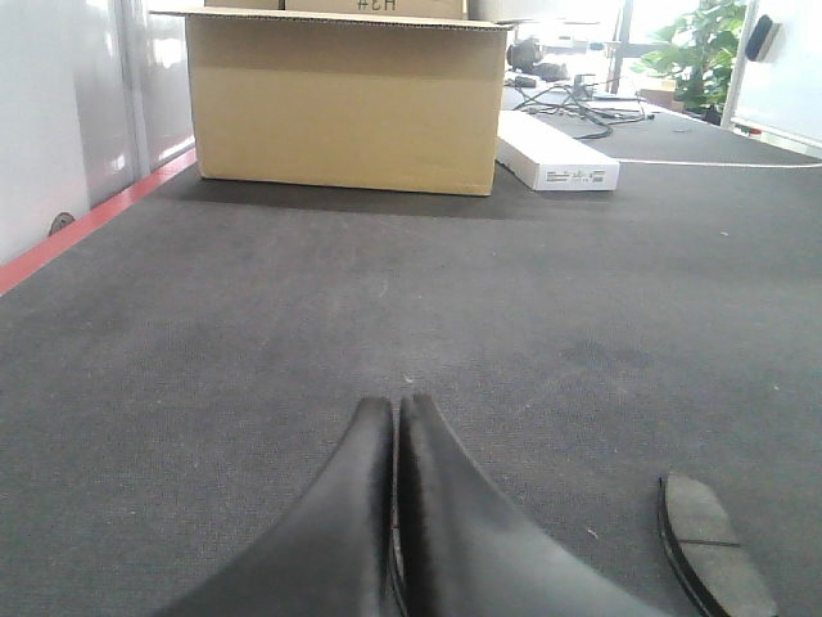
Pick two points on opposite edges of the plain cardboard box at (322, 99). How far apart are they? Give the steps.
True size ≈ 44.7 cm
Edge pixels: (191, 92), (497, 109)
Apparent size = √((497 − 191)² + (109 − 92)²) = 306 px
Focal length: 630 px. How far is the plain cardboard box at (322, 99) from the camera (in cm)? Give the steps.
Distance from the camera = focal length × true size ÷ apparent size = 630 × 44.7 ÷ 306 = 92.0 cm
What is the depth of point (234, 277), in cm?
64.0
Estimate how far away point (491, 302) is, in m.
0.61
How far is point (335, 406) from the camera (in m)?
0.43
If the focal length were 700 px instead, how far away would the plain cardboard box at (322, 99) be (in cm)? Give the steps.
Distance from the camera = focal length × true size ÷ apparent size = 700 × 44.7 ÷ 306 = 102.3 cm
